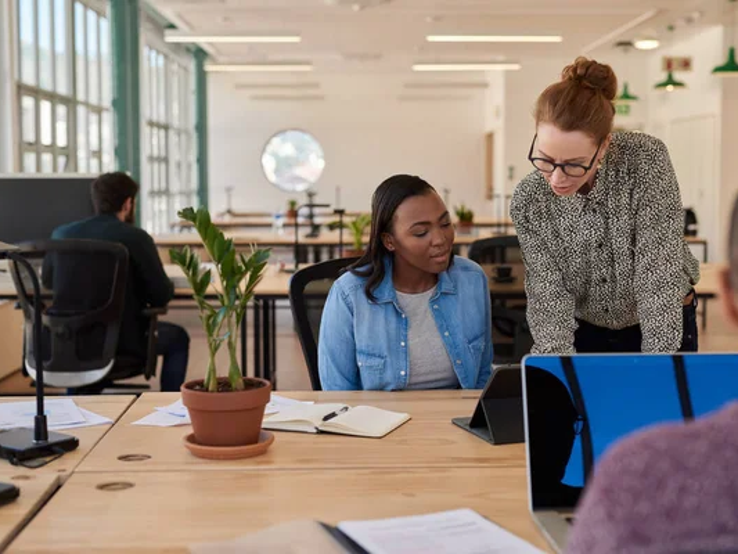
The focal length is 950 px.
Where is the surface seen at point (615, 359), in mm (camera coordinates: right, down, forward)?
(358, 120, 1374)

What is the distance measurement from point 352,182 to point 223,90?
8.84ft

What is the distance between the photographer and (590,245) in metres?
2.14

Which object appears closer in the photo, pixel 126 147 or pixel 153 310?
pixel 153 310

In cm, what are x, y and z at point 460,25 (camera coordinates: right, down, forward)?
(105, -288, 1084)

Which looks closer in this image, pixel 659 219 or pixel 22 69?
pixel 659 219

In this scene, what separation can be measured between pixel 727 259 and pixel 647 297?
4.68 feet

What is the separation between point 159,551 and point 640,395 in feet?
2.28

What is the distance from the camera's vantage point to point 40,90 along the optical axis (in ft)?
24.0

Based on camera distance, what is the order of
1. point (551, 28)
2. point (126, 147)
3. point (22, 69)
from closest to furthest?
point (22, 69), point (126, 147), point (551, 28)

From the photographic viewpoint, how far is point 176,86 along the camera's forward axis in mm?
13788

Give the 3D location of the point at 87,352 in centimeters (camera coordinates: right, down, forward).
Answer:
(-107, 29, 361)

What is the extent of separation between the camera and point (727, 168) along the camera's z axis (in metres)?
11.1

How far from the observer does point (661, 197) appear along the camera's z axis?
210cm

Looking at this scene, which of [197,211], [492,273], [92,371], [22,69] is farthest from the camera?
[22,69]

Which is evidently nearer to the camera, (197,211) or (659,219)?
(197,211)

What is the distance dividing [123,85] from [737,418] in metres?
9.04

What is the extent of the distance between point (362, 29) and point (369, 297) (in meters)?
9.51

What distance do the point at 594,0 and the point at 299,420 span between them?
8.19 metres

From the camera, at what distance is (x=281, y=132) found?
645 inches

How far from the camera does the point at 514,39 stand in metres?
9.79

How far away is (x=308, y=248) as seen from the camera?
28.9 ft

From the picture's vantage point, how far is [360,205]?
1638 centimetres
